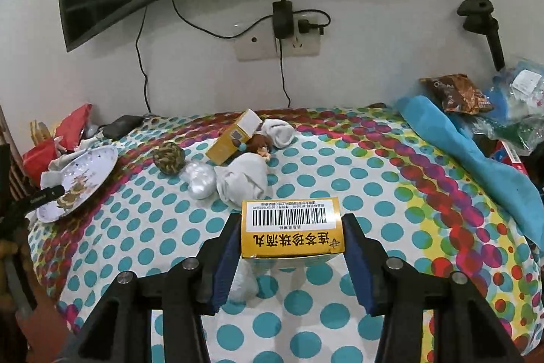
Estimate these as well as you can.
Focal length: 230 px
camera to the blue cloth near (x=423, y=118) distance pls 34.0 cm.
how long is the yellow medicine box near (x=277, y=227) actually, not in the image 4.9 cm.
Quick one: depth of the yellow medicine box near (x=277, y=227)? 10.7 cm.
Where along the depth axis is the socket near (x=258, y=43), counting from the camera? 42.3 cm.
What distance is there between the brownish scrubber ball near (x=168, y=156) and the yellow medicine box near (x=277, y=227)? 28.6 cm.
